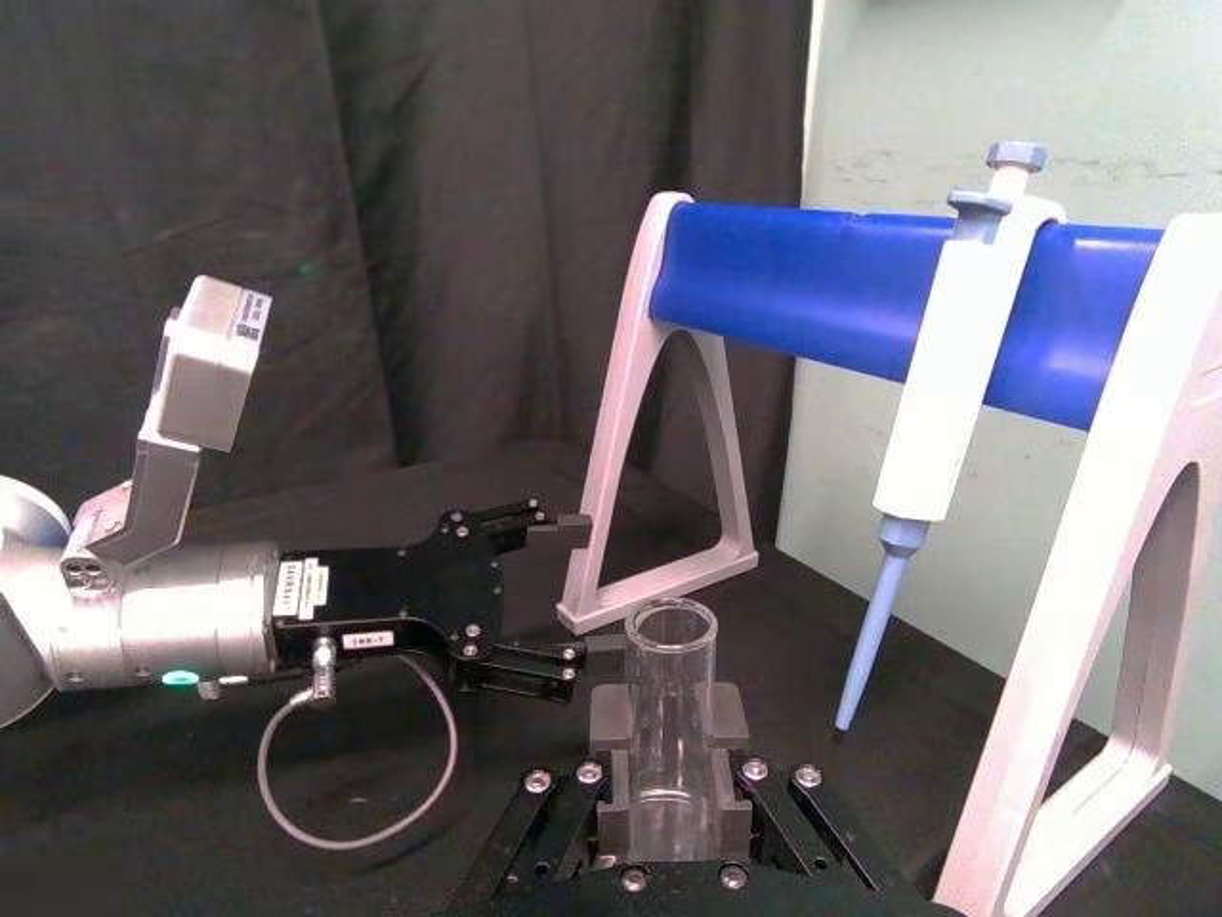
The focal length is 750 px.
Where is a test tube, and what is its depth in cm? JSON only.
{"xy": [673, 631], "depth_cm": 14.5}
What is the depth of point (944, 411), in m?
0.274
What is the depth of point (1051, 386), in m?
0.269
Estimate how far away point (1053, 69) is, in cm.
62.4
